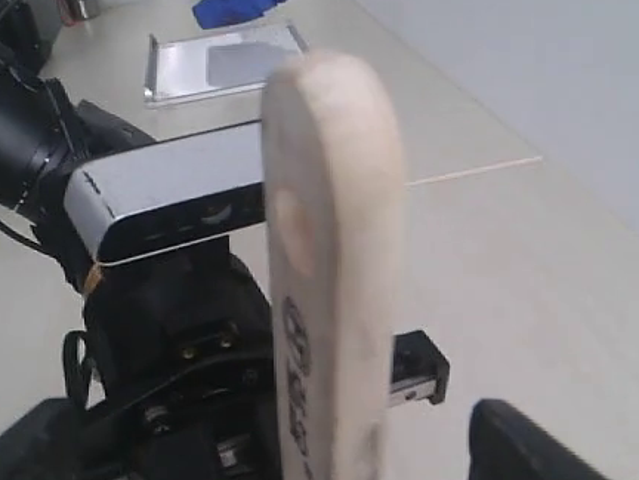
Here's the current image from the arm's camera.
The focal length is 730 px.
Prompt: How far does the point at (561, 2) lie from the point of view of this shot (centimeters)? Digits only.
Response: 75.2

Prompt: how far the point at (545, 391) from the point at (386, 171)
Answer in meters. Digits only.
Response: 0.480

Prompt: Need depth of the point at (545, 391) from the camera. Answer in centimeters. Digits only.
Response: 53.6

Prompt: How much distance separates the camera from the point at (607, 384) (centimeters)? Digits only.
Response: 53.6

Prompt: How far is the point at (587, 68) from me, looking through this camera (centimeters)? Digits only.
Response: 72.9

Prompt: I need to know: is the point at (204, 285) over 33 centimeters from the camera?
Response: no

